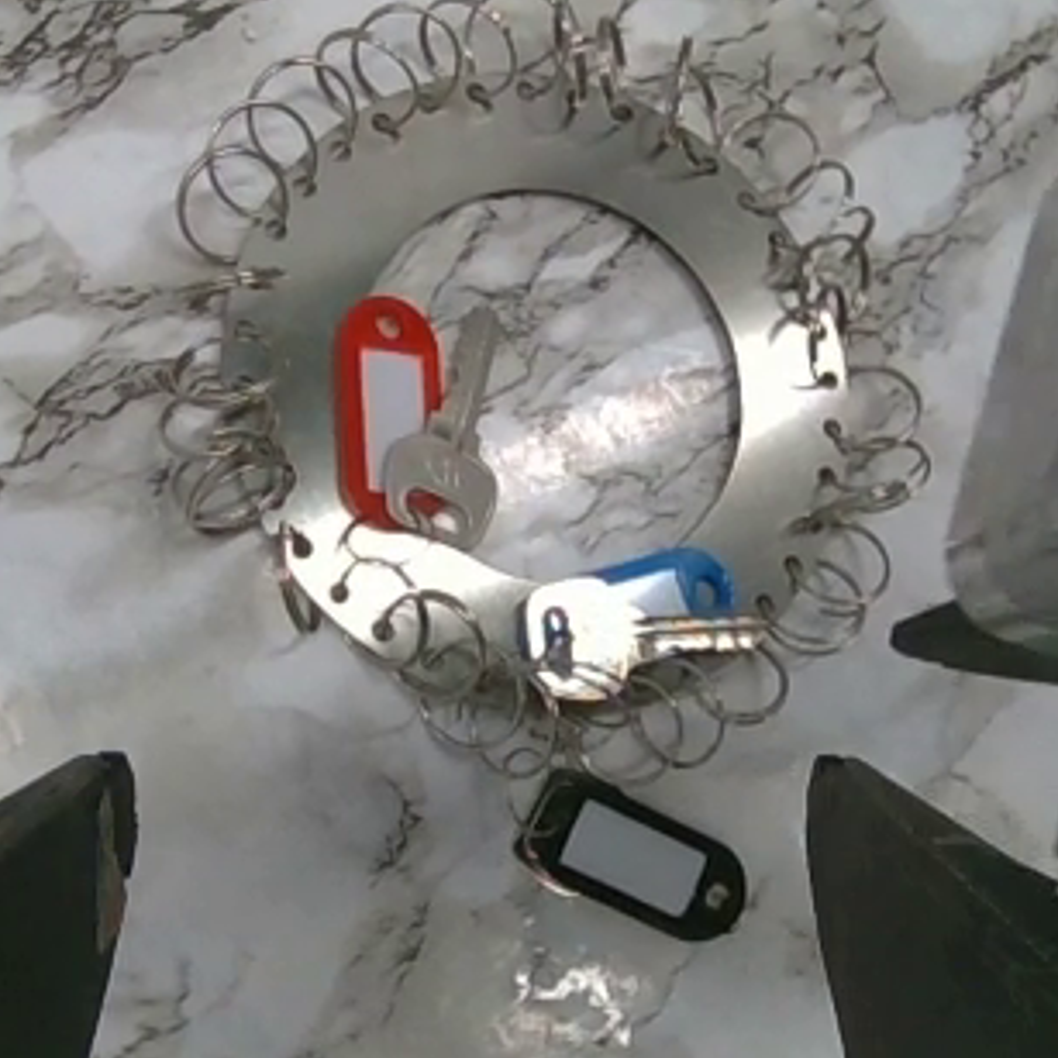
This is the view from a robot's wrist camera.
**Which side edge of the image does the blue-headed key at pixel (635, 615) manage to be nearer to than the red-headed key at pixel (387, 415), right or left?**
right

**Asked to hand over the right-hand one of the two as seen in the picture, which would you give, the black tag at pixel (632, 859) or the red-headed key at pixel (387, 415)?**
the black tag

